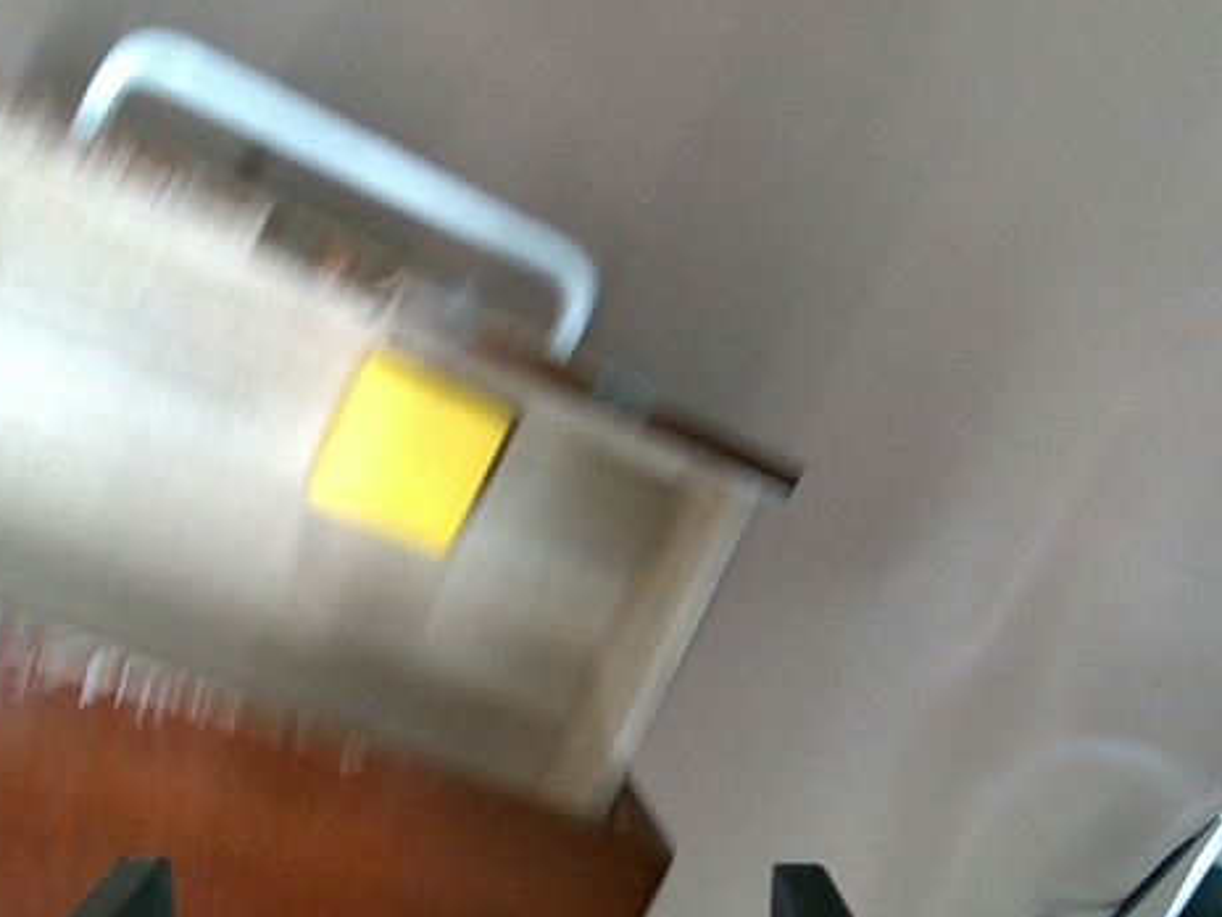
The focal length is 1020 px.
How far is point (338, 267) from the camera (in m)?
0.31
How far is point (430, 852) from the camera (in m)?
0.31
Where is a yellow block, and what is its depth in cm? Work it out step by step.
Location: (412, 446)
Endpoints: (335, 420), (480, 488)
Size in pixels = √((480 − 335)² + (488 − 420)²) = 160 px
True size ≈ 6.0 cm
Depth = focal length × true size ÷ size in pixels = 1020 × 6.0 ÷ 160 = 38.2 cm
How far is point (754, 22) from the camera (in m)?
0.48
